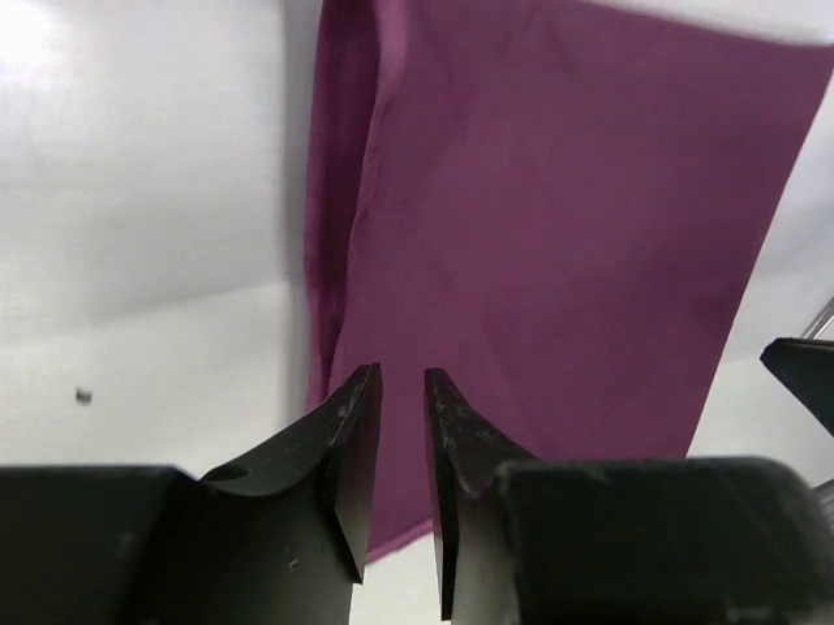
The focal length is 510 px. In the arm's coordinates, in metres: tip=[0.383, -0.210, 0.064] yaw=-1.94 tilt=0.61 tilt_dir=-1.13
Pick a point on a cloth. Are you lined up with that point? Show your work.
Cloth: pixel (545, 188)
Going straight down, the gripper lands at: (348, 312)
Gap right in the image ≈ 0.084 m
Gap up in the image ≈ 0.038 m
Image right, in the arm's axes = (cos(yaw), sin(yaw)) = (cos(-1.94), sin(-1.94)) = (-0.361, -0.933)
Image up, in the arm's axes = (-sin(yaw), cos(yaw)) = (0.933, -0.361)
Move = gap right * image right + gap up * image up = 0.084 * (-0.361, -0.933) + 0.038 * (0.933, -0.361) = (0.005, -0.092) m
Goal = tip + move = (0.383, -0.210) + (0.005, -0.092) = (0.388, -0.302) m
Distance to move = sqrt(0.005^2 + (-0.092)^2) = 0.092 m
Lined up (within 0.02 m)? 0.092 >= 0.02, so no
